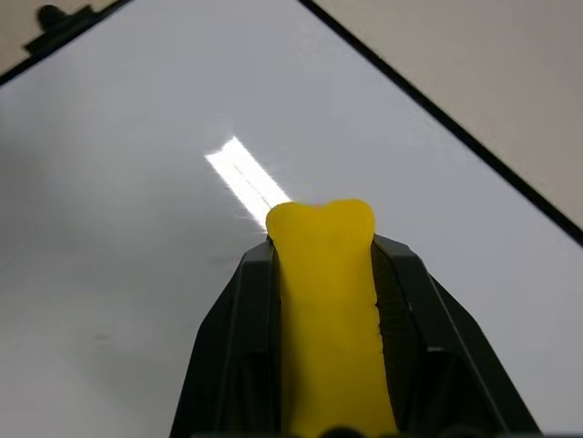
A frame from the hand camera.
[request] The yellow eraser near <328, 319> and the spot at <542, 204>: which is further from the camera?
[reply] It's the spot at <542, 204>.
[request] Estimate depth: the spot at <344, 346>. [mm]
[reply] 81 mm, roughly.
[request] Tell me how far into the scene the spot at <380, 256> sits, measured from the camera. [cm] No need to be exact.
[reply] The spot at <380, 256> sits about 9 cm away.
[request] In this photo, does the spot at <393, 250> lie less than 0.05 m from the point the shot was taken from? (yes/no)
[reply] No.
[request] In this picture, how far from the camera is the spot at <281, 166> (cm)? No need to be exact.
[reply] 12 cm, roughly.
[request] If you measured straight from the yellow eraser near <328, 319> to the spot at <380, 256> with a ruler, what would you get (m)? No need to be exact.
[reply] Roughly 0.02 m in a straight line.
